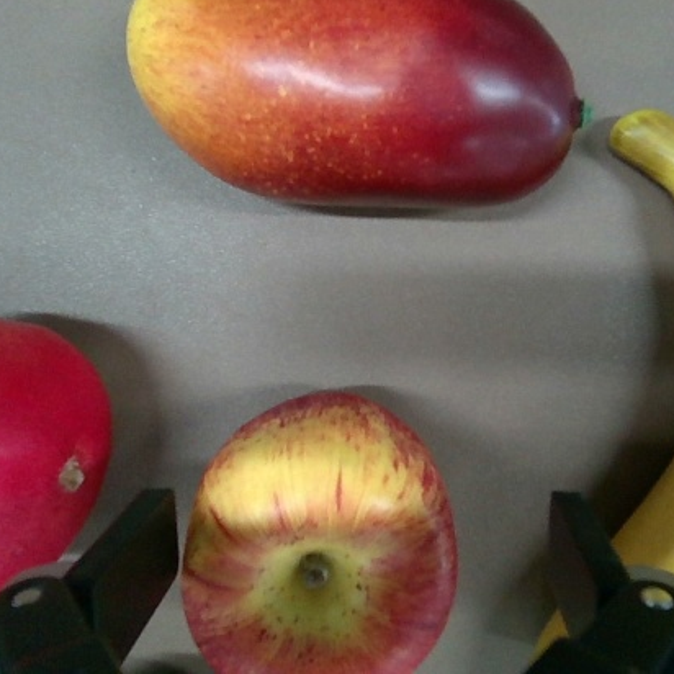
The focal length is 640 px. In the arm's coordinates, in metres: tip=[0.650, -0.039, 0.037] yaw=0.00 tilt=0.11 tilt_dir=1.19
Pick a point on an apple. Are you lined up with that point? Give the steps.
Apple: at (319, 552)
Spot straight below the gripper: (363, 528)
Gap right in the image ≈ -0.009 m
Gap up in the image ≈ 0.001 m
Image right, in the arm's axes = (cos(yaw), sin(yaw)) = (cos(0.00), sin(0.00)) = (1.000, 0.000)
Image up, in the arm's axes = (-sin(yaw), cos(yaw)) = (0.000, 1.000)
Move = gap right * image right + gap up * image up = -0.009 * (1.000, 0.000) + 0.001 * (0.000, 1.000) = (-0.009, 0.001) m
Target = tip + move = (0.650, -0.039) + (-0.009, 0.001) = (0.641, -0.038) m
Distance to move = sqrt((-0.009)^2 + 0.001^2) = 0.009 m
Lined up (within 0.02 m)? 0.009 < 0.02, so yes
